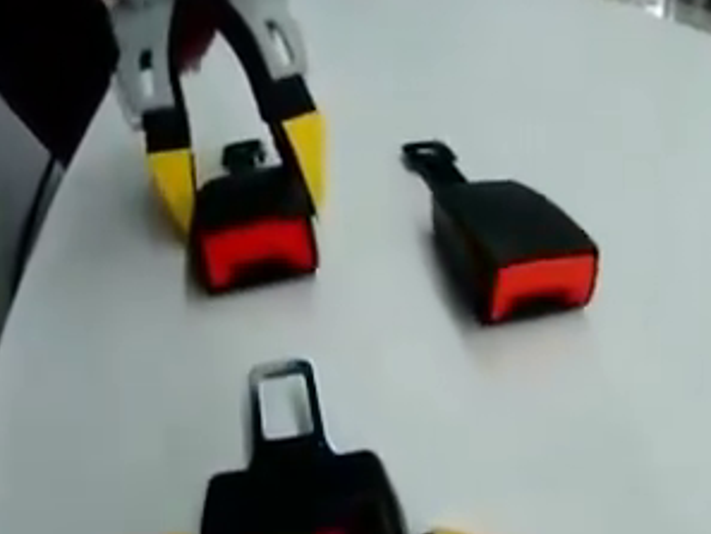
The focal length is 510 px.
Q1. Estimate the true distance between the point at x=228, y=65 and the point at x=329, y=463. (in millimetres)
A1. Just about 529 mm.

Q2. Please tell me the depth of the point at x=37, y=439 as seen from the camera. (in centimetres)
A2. The depth is 14.9 cm.

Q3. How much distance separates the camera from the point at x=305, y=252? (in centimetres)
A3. 20.8 cm, roughly.

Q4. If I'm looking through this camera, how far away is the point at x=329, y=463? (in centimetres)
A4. I'd say 12.2 cm.

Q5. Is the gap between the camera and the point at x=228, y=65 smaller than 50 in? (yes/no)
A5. Yes

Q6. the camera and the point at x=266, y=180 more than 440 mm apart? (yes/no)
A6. No

